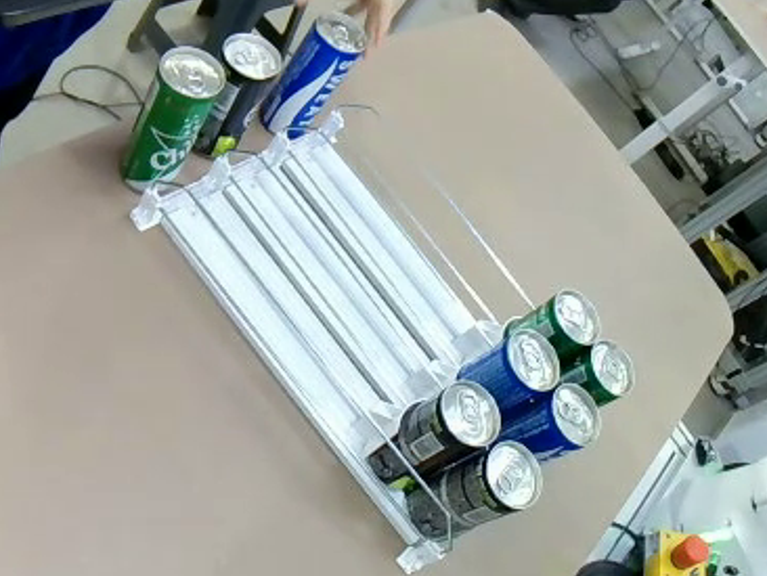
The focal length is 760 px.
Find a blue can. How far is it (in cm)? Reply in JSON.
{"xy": [520, 371], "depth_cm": 56.9}
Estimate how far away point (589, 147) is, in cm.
101.9
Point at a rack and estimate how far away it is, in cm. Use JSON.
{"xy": [353, 315], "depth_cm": 67.7}
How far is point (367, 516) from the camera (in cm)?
61.7
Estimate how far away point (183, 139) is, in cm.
55.7
